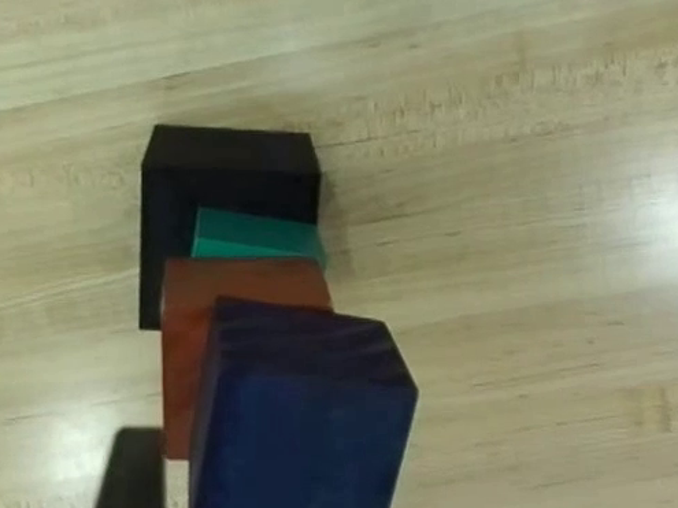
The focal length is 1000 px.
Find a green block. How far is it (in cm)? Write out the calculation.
Pixel: (234, 234)
Opposite edges: (194, 232), (319, 240)
Size in the image = √((319 - 194)² + (240 - 232)²) = 125 px
Actual size ≈ 4.5 cm
Distance = focal length · actual size / size in the image = 1000 · 4.5 / 125 = 36.0 cm
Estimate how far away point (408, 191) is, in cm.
43.6
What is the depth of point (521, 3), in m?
0.404
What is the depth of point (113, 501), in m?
0.129
